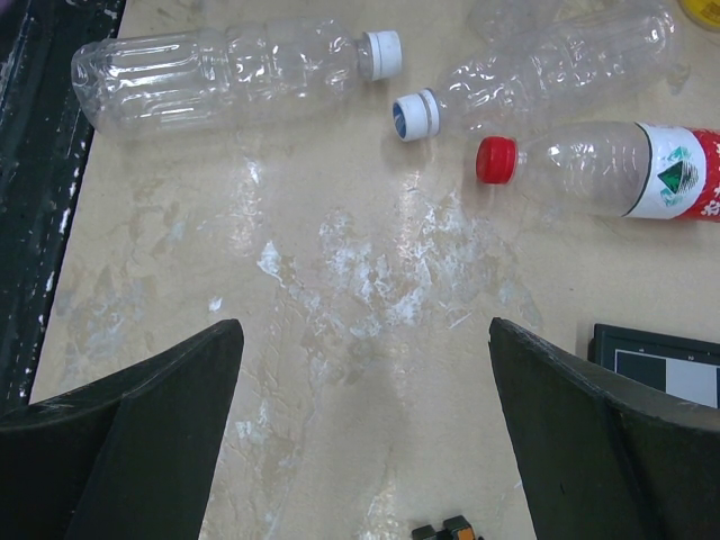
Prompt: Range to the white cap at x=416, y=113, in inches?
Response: roughly 11.6 inches

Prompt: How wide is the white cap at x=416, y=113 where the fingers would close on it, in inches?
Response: roughly 1.2 inches

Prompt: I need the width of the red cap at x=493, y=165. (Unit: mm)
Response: roughly 26 millimetres

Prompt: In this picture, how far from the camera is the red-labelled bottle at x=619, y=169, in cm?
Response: roughly 28.9 centimetres

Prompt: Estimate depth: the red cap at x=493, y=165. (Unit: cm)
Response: roughly 29.5 centimetres

